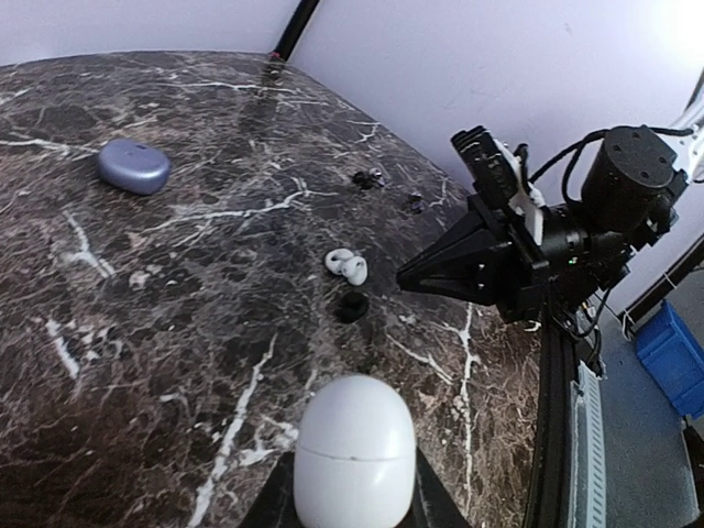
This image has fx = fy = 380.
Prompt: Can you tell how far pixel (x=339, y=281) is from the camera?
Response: 31.9 cm

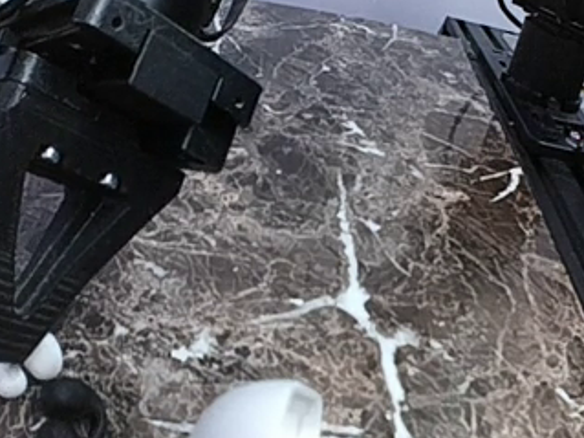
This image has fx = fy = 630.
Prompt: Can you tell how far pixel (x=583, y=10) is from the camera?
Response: 38.9 cm

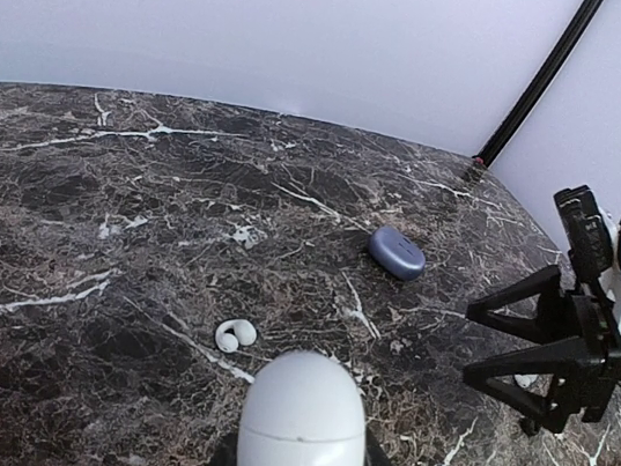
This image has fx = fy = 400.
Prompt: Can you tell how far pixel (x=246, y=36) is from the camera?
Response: 47.5 cm

